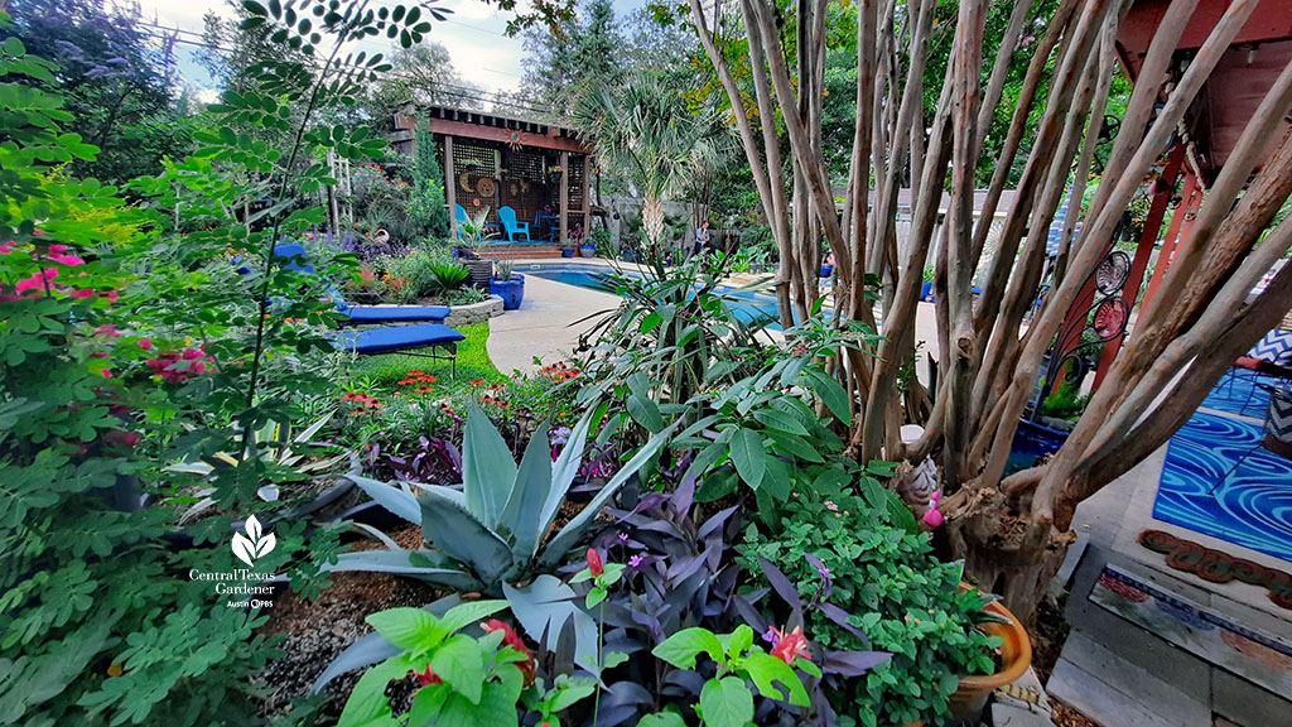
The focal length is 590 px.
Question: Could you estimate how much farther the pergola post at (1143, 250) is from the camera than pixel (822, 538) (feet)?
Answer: The pergola post at (1143, 250) is 8 feet farther back.

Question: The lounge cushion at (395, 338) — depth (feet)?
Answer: About 14 feet.

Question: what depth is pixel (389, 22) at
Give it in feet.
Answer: The depth is 6 feet.

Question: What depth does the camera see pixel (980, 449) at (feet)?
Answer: Somewhere near 7 feet.

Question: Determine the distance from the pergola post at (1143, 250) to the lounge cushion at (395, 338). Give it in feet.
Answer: ~18 feet

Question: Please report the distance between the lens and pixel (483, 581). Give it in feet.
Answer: Depth: 6 feet.

